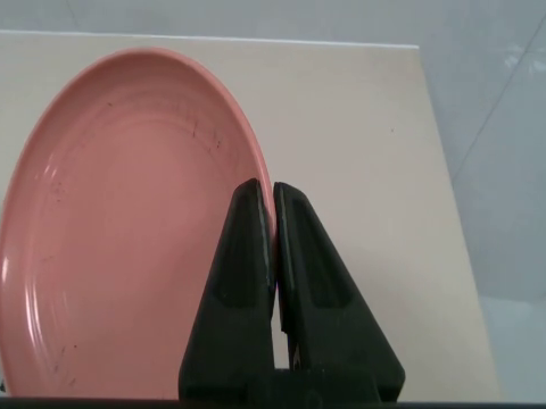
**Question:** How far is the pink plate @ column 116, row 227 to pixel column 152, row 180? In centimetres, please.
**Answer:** 3.2 cm

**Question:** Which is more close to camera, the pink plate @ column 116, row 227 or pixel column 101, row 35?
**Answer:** the pink plate @ column 116, row 227

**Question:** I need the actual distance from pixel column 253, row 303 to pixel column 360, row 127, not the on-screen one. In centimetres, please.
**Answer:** 49.7 cm

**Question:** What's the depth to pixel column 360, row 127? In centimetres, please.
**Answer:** 54.7 cm

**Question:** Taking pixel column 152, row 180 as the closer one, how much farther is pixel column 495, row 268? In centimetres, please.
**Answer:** 97.5 cm

